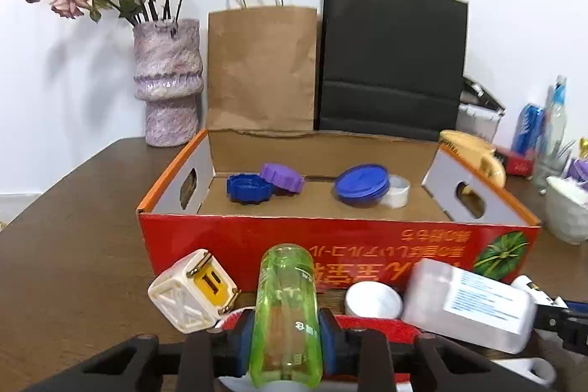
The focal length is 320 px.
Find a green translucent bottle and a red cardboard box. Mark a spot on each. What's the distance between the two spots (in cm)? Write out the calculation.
Green translucent bottle: at (286, 315), depth ≈ 13.3 cm
Red cardboard box: at (331, 235), depth ≈ 20.8 cm
Gap in the image plane ≈ 4.6 cm
Depth gap = 20.8 − 13.3 = 7.5 cm
Distance = √(gap in the image plane² + depth gap²) = √(4.6² + 7.5²) = 8.8 cm
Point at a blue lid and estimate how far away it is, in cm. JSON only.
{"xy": [362, 186], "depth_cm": 35.6}
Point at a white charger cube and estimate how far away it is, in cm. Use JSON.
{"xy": [192, 295], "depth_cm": 17.3}
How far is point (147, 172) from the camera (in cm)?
43.7
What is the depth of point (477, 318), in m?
0.154
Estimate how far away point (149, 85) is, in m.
0.463
